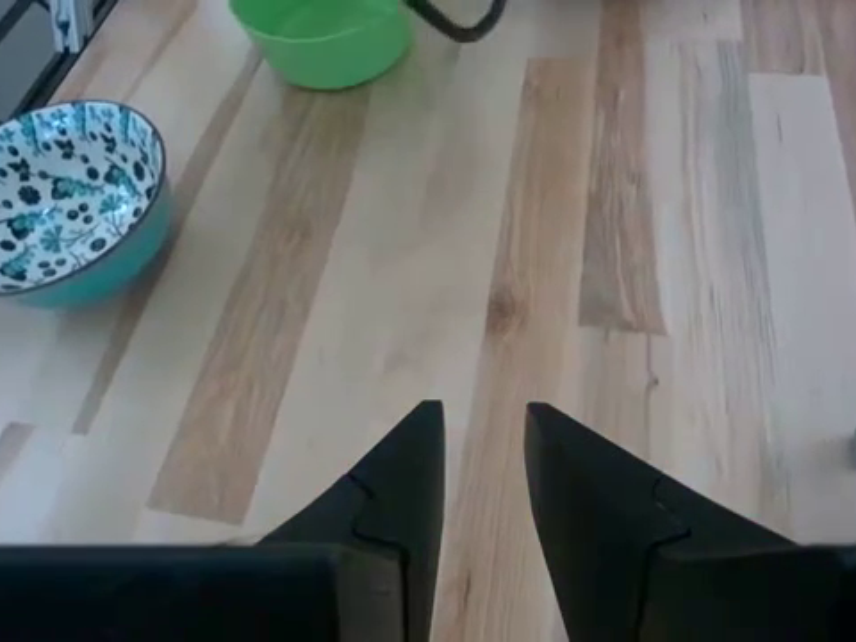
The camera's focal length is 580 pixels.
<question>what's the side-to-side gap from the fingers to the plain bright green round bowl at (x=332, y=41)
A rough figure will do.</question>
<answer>7 cm to the left</answer>
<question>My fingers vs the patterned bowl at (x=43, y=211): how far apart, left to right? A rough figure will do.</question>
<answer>22 cm to the left</answer>
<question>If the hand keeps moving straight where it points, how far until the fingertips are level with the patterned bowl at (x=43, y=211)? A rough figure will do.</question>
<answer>around 22 cm</answer>
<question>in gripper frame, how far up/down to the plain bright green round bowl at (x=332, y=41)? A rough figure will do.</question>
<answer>9 cm up</answer>
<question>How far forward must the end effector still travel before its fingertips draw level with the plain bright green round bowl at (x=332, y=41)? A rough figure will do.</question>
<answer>around 27 cm</answer>
